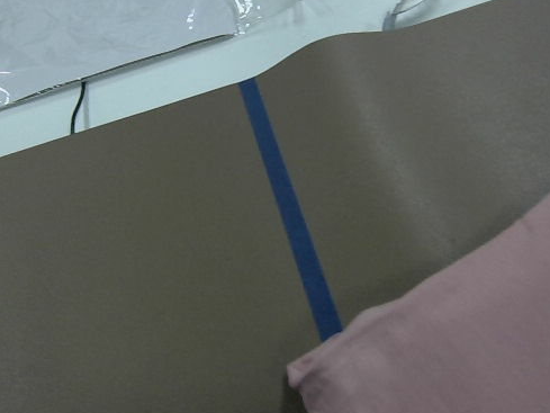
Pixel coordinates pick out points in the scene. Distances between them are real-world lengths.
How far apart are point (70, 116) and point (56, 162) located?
183 millimetres

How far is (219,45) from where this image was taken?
18.64 inches

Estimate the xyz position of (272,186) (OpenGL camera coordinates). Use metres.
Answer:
(-0.001, 0.010, -0.261)

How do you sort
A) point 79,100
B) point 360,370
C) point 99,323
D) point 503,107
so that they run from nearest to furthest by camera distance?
point 360,370
point 99,323
point 503,107
point 79,100

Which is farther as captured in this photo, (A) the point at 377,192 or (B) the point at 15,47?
(B) the point at 15,47

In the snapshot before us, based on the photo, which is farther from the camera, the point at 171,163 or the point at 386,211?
the point at 171,163

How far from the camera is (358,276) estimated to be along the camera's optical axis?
231mm

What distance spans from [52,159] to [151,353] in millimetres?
134

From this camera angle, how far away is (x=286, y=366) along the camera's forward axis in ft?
0.709

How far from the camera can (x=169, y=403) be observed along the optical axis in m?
0.215

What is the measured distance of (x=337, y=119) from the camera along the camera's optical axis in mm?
275

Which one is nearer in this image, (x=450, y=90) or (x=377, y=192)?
(x=377, y=192)

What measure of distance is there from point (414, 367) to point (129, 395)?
0.117 metres

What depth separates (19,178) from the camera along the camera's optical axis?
0.289 metres

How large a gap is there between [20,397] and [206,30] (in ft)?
1.189

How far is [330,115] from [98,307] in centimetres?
15.1

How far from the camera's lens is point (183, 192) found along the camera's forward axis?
267mm

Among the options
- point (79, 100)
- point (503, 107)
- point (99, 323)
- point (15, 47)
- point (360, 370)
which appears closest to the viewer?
point (360, 370)

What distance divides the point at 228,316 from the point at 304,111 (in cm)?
11.7

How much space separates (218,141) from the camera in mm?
281

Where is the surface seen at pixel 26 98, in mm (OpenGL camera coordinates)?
(-231, 100, -473)

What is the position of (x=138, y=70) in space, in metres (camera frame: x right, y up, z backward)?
(-0.125, 0.125, -0.473)

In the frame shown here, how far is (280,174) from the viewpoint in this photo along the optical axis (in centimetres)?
26.3
